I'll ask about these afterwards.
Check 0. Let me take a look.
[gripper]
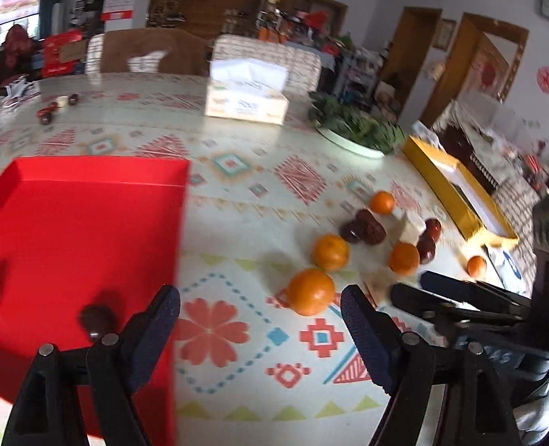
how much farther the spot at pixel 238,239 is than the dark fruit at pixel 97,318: 104mm
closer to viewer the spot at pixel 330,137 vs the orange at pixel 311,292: the orange at pixel 311,292
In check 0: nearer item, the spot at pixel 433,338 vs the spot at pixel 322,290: the spot at pixel 322,290
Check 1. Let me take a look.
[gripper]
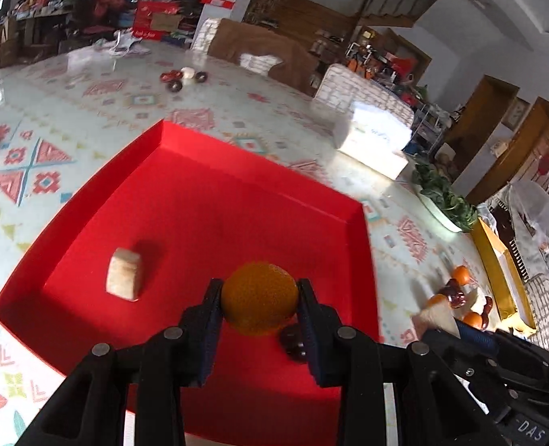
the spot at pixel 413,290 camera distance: 257mm
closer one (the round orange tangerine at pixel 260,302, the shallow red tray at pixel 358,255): the round orange tangerine
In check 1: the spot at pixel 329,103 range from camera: 824mm
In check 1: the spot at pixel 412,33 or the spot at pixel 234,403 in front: the spot at pixel 234,403
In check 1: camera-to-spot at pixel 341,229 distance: 266mm
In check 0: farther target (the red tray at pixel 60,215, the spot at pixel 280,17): the spot at pixel 280,17
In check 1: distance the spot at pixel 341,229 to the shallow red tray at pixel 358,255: 51mm
